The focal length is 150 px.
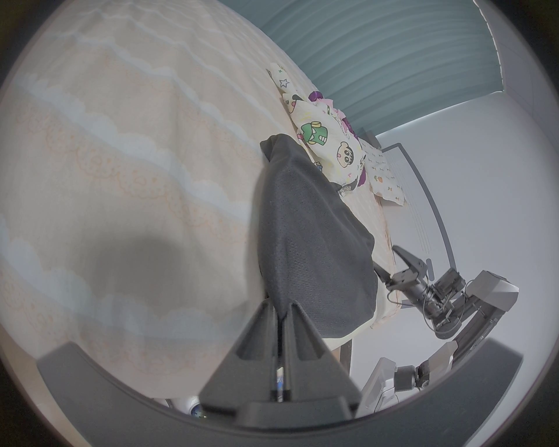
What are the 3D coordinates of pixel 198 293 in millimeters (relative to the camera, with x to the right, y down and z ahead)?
(-42, 37, 69)

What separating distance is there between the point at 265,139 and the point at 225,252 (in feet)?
0.442

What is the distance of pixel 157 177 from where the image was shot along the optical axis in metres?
0.067

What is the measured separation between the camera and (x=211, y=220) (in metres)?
0.087

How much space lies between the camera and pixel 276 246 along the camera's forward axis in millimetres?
97

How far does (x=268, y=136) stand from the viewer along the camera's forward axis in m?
0.164

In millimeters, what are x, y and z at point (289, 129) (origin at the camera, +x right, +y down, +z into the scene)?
(17, -151, 217)

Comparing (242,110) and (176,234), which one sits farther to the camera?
(242,110)

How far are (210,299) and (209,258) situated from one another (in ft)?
0.074

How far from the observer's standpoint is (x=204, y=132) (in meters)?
0.098

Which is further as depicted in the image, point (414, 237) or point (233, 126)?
point (414, 237)

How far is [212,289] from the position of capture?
7.6cm

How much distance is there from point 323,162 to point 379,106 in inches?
70.31

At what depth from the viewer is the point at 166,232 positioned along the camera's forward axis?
0.065m

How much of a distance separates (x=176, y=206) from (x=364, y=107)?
6.362 ft

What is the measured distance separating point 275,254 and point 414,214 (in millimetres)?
1338

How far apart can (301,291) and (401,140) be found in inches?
75.61

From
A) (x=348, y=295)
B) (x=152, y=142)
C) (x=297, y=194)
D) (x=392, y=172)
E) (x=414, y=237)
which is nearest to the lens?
(x=152, y=142)

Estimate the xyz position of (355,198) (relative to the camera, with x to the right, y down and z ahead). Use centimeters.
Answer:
(23.4, -7.6, 43.0)

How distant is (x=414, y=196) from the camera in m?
0.959

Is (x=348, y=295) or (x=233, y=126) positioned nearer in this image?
(x=233, y=126)

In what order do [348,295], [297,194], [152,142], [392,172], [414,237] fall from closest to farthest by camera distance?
1. [152,142]
2. [297,194]
3. [348,295]
4. [414,237]
5. [392,172]

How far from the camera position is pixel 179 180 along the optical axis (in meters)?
0.077
